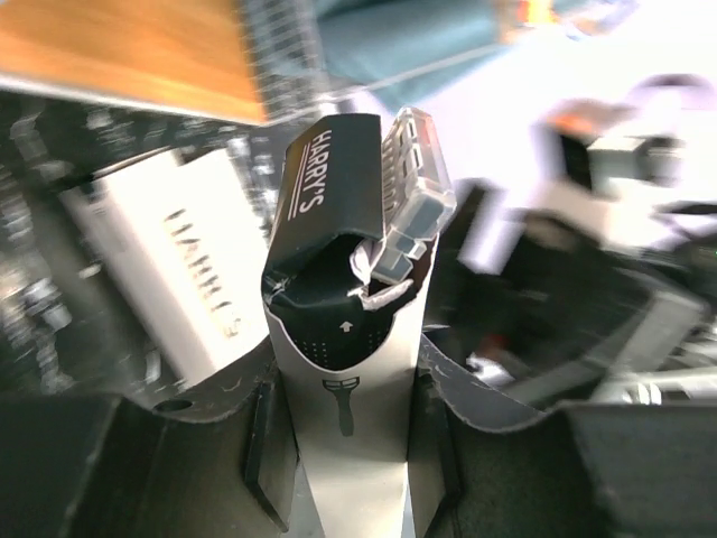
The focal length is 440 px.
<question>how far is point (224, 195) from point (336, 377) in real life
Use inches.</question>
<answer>10.3 inches</answer>
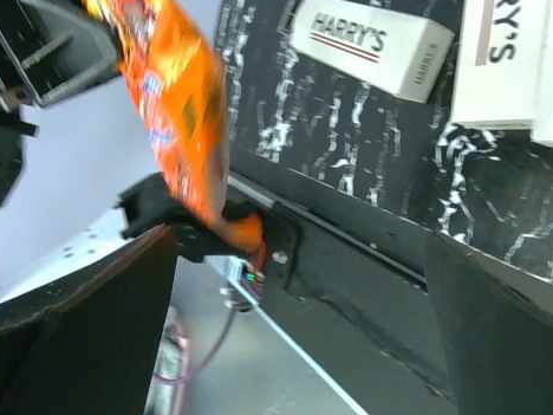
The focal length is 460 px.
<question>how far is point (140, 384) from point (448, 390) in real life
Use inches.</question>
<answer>10.3 inches</answer>
